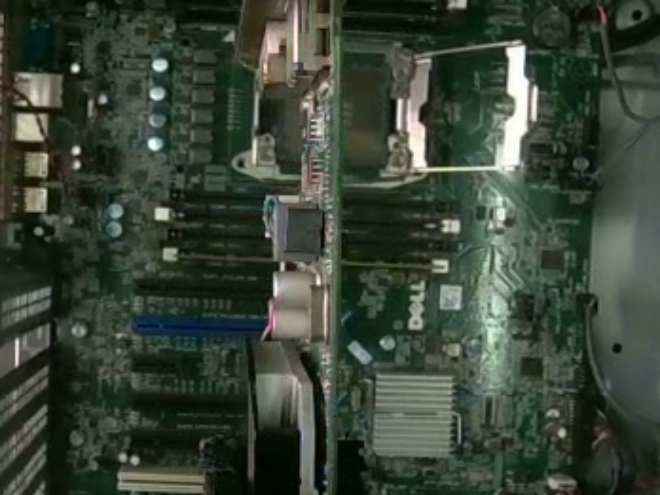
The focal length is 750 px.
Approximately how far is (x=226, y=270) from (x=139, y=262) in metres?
0.05

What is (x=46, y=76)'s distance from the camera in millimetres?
349

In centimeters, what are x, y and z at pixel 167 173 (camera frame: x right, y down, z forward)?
(-8.6, -3.9, 38.9)

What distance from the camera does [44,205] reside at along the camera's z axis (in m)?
0.37

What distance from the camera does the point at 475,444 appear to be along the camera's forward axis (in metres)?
0.41

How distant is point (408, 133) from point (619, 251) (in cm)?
13.9

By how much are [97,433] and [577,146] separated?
30.0cm

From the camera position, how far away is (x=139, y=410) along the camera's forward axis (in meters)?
0.39

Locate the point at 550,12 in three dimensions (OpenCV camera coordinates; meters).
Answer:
(0.115, -0.124, 0.407)

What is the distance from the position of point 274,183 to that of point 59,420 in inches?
6.75

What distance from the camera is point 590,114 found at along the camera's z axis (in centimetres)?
41.8

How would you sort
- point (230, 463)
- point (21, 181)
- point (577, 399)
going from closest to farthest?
point (230, 463) < point (21, 181) < point (577, 399)

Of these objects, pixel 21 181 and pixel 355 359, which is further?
pixel 355 359

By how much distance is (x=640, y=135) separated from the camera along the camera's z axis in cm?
42.8

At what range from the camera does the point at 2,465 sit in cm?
29.8

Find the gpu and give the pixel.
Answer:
[291, 245]

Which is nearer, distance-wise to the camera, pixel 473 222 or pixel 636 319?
pixel 473 222

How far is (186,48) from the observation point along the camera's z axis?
0.39 m
